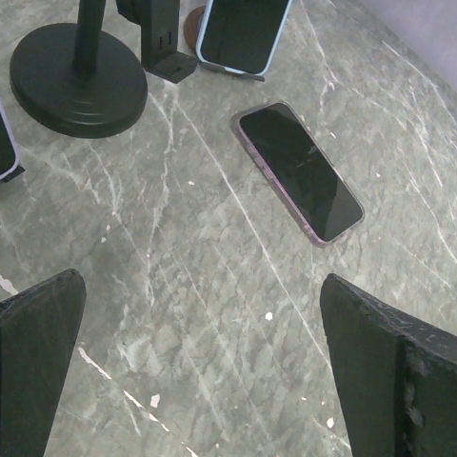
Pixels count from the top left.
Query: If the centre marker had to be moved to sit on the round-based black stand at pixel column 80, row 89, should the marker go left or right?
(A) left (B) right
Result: A
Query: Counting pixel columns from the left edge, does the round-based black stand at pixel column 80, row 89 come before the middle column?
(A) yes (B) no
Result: A
